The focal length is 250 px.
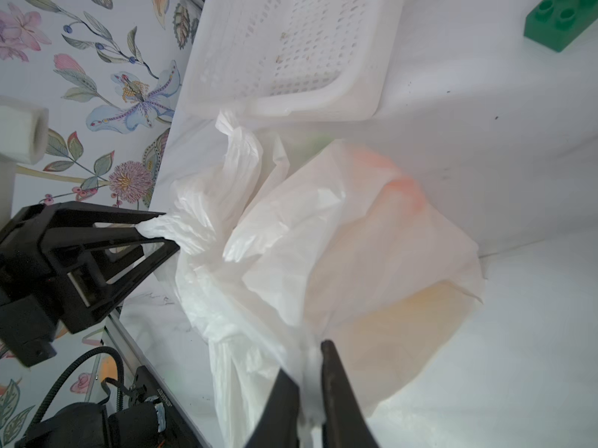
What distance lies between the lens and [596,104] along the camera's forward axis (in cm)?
16.2

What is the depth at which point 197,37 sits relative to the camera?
32.2 centimetres

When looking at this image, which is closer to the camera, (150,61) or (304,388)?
(304,388)

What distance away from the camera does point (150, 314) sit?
1.634ft

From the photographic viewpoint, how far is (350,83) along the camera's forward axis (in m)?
0.165

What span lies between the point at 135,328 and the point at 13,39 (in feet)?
1.715

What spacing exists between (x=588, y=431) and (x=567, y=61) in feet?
0.763

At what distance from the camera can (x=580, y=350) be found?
0.508 ft

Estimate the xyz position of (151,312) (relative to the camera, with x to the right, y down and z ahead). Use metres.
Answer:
(-0.278, 0.157, 0.496)

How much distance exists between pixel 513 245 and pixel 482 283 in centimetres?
3.4

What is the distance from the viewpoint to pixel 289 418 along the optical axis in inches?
2.47

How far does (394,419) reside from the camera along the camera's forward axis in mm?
215

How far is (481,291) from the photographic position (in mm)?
189

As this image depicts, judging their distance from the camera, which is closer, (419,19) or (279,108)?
(279,108)

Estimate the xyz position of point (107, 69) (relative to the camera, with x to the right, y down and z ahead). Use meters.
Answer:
(-0.401, -0.305, 0.528)

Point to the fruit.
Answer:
(401, 186)

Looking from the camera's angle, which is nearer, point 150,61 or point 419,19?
point 419,19

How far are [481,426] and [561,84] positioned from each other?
9.47 inches
